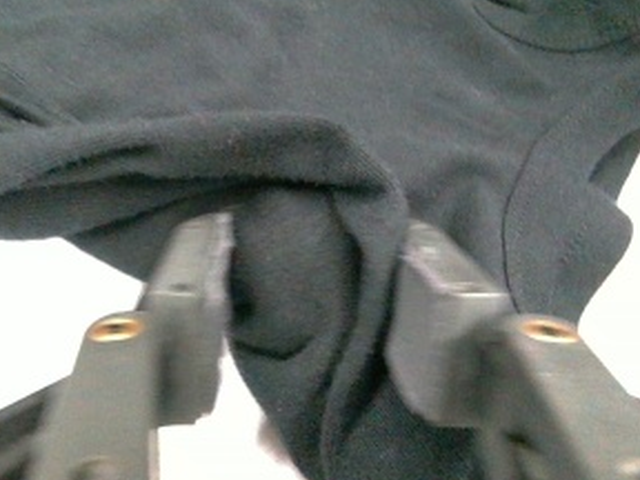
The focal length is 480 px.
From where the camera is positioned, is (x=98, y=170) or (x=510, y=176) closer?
(x=98, y=170)

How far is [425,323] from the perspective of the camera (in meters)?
0.08

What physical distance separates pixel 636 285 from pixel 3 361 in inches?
7.12

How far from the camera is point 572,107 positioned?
0.18 m

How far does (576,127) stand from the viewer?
17.5 centimetres

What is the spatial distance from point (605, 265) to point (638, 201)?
0.05 meters

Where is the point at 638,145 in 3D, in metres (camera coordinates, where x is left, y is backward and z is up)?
(-0.114, -0.186, 0.034)

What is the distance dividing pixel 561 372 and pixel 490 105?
0.13 metres

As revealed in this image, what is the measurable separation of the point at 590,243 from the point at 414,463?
0.08m

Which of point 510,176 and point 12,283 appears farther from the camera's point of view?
point 510,176

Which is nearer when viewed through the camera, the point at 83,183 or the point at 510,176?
the point at 83,183

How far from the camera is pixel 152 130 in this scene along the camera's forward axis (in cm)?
10.4

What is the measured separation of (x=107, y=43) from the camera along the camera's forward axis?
142 mm

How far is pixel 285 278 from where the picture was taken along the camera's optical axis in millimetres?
104

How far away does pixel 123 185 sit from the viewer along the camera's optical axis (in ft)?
0.37

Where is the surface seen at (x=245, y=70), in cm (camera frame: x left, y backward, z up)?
(2.4, -15.5, 5.5)

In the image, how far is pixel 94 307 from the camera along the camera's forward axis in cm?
10.3

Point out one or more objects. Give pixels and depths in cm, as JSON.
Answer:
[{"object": "shirt", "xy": [310, 272], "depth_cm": 10.5}]
